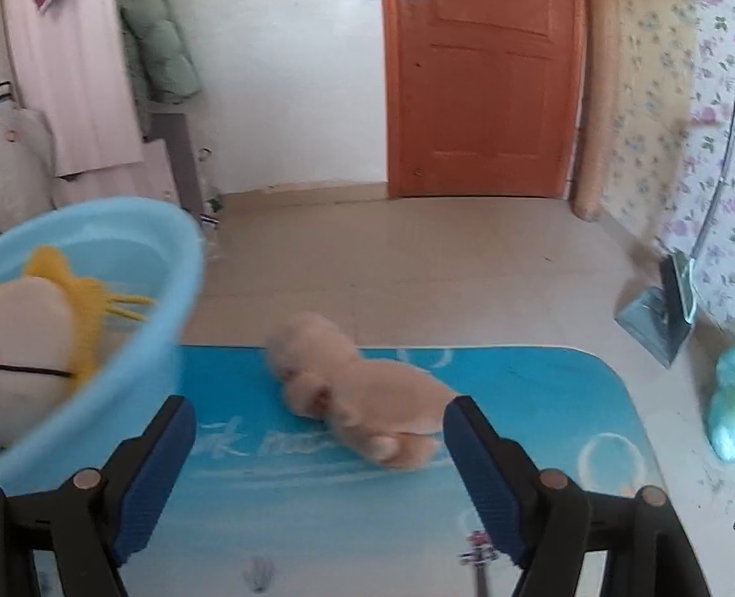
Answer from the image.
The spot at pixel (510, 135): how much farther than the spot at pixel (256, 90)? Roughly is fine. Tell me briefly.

Around 22 cm deeper.

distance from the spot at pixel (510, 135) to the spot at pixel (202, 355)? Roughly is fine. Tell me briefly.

162 cm

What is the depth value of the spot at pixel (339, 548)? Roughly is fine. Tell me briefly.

I'd estimate 15 cm.

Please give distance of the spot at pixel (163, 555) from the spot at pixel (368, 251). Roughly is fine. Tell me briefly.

Around 122 cm, point to point.

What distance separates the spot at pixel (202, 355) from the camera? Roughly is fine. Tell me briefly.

24 cm or so.

